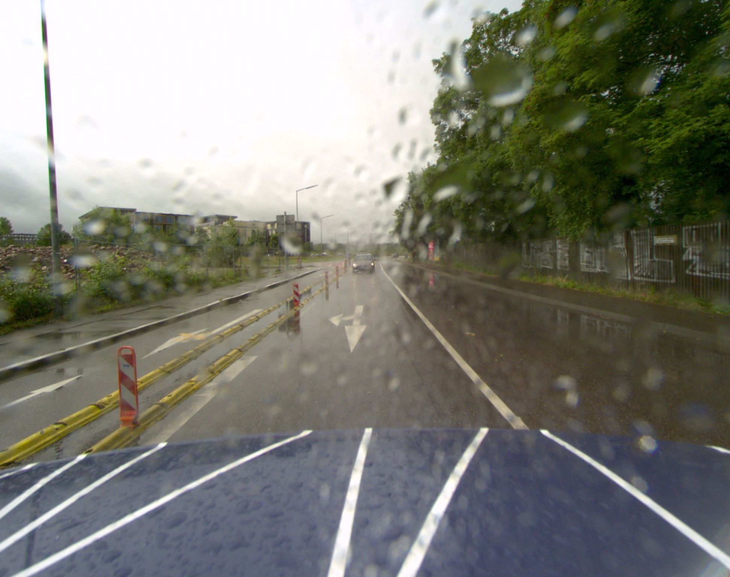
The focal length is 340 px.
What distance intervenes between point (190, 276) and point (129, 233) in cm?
4286

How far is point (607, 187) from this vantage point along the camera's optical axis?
34.5 feet

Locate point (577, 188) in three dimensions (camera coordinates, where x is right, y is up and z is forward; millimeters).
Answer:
(5883, 2777, 9162)

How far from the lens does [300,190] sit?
35847mm

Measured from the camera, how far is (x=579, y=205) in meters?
11.2

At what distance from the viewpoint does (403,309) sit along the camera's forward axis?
33.4ft

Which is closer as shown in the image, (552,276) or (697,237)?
(697,237)

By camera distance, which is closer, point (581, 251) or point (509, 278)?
point (581, 251)

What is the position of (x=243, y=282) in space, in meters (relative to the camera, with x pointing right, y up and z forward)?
(-6.80, 0.38, 19.49)

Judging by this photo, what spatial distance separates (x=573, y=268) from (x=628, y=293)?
2960 millimetres

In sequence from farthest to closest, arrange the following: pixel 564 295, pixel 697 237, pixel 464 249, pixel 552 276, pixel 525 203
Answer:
pixel 464 249
pixel 525 203
pixel 552 276
pixel 564 295
pixel 697 237

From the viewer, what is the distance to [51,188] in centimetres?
791

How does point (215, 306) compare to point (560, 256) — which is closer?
point (215, 306)

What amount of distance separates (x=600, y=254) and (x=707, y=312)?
160 inches

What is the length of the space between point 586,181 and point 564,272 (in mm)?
5633

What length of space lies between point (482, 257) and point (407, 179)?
2784 cm

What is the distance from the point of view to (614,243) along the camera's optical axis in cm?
1079

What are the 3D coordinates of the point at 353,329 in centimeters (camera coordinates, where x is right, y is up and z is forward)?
(-24, -89, 780)

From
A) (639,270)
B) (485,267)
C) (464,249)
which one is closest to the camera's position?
(639,270)

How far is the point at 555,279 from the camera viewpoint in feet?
47.3

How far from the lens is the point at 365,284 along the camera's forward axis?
18.4 m

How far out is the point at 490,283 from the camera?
16115 millimetres

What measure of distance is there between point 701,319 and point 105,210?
62792mm
